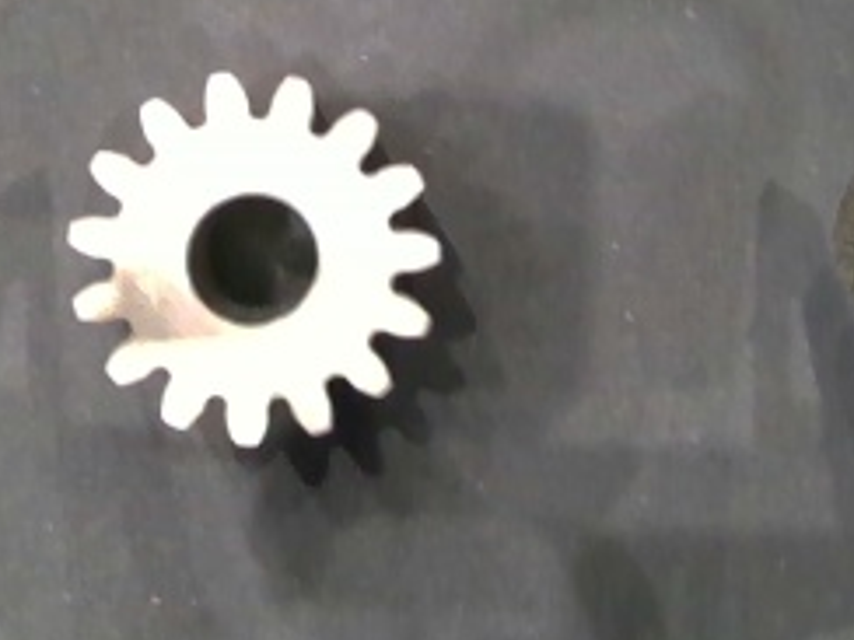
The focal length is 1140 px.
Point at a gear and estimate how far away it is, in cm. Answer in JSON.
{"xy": [257, 250], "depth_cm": 15.0}
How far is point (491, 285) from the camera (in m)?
0.154
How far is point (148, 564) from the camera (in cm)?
15.6
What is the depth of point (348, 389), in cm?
15.5
